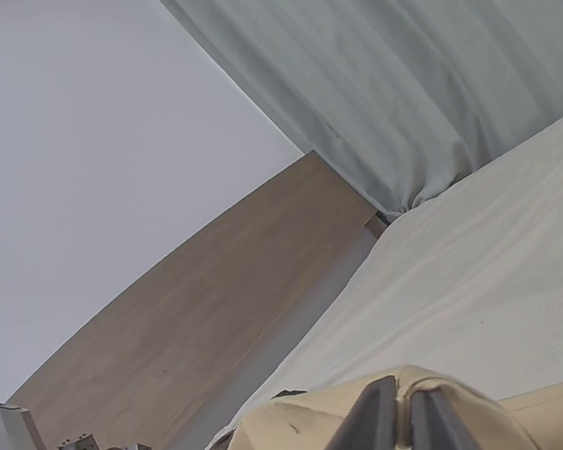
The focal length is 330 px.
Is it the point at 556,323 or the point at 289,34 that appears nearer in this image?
the point at 556,323

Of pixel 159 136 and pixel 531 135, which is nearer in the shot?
pixel 531 135

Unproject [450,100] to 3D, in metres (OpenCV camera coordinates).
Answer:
(0.516, -0.403, 0.909)

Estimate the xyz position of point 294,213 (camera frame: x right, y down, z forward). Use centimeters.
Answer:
(4.7, -4.2, 128.9)

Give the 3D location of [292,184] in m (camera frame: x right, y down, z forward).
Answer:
(0.043, -0.164, 1.347)

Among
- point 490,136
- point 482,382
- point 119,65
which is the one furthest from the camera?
point 119,65

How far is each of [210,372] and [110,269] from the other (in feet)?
1.50

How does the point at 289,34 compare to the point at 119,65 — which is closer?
the point at 289,34

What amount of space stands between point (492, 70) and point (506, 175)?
0.34 metres

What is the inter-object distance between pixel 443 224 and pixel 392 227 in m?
0.45

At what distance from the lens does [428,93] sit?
92.4cm

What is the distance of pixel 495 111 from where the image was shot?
0.81m

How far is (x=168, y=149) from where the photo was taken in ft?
4.32

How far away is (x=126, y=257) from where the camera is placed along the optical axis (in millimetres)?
1115

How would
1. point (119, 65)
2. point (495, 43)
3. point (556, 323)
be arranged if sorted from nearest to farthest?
1. point (556, 323)
2. point (495, 43)
3. point (119, 65)

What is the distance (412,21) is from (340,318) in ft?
3.01

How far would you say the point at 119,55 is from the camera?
1.42 meters

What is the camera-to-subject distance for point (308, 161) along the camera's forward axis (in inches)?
55.61

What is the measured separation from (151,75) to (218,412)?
4.403 feet

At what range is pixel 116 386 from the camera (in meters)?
0.90

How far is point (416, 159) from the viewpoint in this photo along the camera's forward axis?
1.12m

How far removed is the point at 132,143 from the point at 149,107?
0.19 m

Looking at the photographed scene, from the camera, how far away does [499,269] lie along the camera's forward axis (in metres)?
0.40
